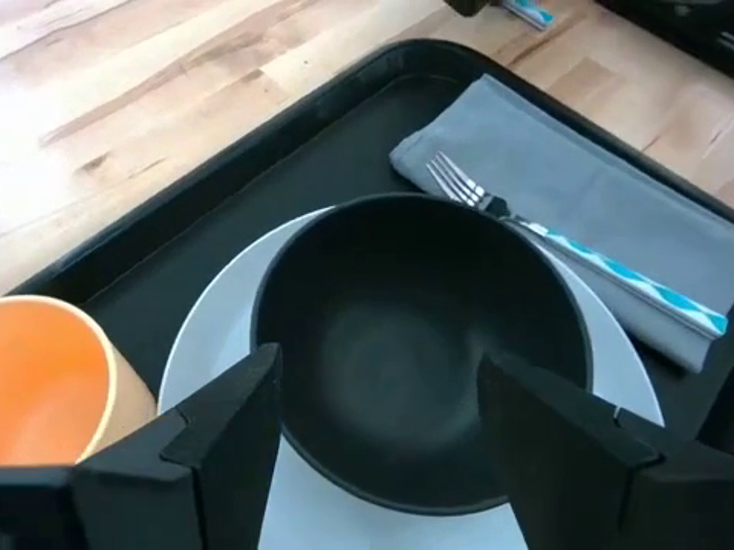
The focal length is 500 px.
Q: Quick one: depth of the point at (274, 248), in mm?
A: Depth: 306 millimeters.
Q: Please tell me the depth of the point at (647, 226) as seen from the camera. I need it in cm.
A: It's roughly 36.3 centimeters from the lens.
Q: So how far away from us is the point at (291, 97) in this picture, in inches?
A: Close to 16.3 inches.
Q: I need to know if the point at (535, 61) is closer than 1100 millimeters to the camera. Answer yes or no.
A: Yes
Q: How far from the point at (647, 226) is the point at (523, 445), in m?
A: It comes to 0.332 meters.
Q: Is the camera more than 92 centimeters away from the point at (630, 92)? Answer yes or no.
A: No
